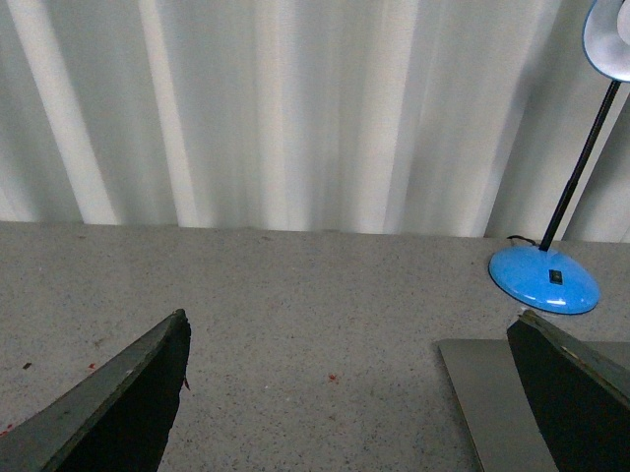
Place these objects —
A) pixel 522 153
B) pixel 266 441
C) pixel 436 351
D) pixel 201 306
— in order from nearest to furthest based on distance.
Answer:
pixel 266 441 → pixel 436 351 → pixel 201 306 → pixel 522 153

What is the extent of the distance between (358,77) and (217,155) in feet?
0.771

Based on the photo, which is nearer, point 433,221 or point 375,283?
point 375,283

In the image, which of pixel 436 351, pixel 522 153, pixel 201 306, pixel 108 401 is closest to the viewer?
pixel 108 401

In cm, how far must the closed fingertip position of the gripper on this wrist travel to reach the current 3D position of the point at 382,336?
36.3

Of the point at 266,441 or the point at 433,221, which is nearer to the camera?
the point at 266,441

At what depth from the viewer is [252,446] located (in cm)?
32.8

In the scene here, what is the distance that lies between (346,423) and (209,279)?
0.265 meters

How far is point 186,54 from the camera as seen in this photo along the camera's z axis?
0.503m

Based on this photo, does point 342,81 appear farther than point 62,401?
Yes

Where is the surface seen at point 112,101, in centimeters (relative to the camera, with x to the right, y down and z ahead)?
(-28.6, -19.9, 55.2)

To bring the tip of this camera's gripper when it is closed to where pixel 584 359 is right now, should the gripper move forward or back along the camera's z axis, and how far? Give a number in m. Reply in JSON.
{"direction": "back", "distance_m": 0.021}

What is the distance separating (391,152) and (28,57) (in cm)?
49.3

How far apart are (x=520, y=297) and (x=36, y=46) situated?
69.6 cm

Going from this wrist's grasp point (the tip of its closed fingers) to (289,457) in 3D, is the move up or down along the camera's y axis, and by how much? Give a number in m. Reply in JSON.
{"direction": "down", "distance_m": 0.156}

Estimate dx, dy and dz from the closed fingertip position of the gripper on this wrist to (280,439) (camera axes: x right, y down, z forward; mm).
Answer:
(-39, 148, 234)

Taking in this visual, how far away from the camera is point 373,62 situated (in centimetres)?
50.2

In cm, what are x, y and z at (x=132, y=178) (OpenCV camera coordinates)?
(-28.9, -10.1, 62.0)

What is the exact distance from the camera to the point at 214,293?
49.8 centimetres

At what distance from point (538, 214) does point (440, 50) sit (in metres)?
0.314

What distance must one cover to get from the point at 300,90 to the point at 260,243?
229 mm

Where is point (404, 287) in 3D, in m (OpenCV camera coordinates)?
(0.120, 0.061, 0.528)

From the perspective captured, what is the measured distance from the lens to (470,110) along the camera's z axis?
21.71 inches

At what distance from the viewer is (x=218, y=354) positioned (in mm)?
413

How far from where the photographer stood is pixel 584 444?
0.251 ft

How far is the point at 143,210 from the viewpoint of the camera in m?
0.651

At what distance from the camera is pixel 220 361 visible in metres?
0.405
